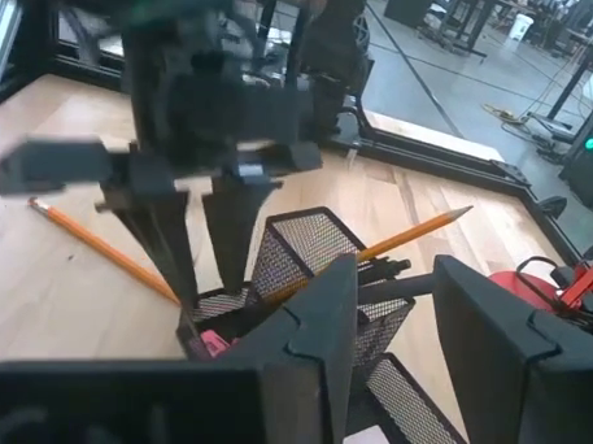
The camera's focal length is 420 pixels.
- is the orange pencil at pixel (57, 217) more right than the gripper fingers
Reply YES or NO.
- NO.
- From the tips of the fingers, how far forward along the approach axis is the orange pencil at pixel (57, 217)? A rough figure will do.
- About 0.22m.
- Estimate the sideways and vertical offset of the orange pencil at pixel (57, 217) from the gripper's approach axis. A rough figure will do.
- Left: 0.26m / down: 0.07m.
